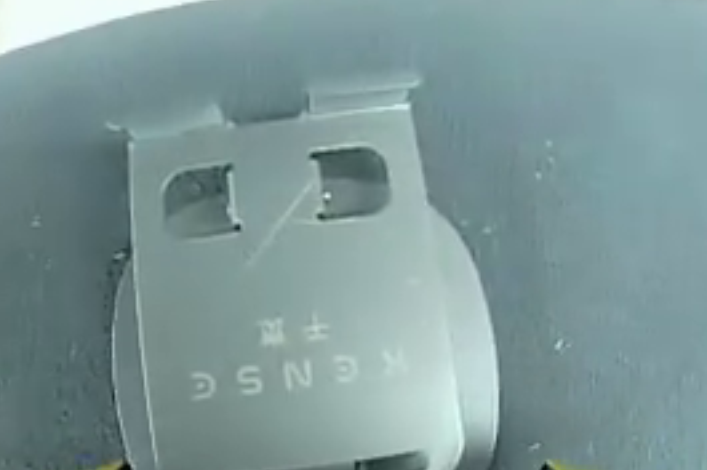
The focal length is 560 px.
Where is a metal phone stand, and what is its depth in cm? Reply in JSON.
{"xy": [302, 327], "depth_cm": 10.6}
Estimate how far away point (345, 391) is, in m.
0.104
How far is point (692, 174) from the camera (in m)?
0.134
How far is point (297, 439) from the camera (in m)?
0.102
